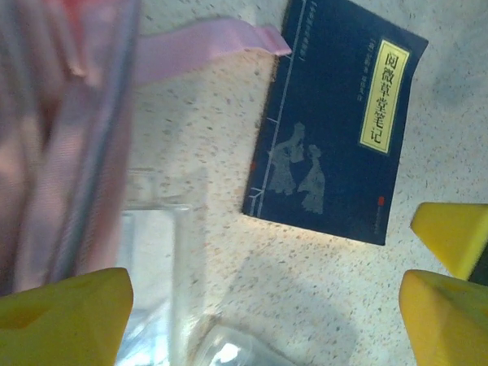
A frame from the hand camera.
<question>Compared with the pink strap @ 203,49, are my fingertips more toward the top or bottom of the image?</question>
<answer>Bottom.</answer>
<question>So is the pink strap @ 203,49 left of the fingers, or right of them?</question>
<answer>Left.</answer>
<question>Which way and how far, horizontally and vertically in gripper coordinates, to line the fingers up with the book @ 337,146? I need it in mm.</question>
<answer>Right: 56 mm; down: 22 mm.</answer>
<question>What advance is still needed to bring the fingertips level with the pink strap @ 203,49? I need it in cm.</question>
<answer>About 14.7 cm.</answer>
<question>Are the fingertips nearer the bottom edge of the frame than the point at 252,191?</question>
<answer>Yes.</answer>
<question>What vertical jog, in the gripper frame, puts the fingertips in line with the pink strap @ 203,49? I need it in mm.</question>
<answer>Up: 50 mm.</answer>
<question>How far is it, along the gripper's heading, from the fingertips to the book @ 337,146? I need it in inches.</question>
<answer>About 6.3 in.</answer>
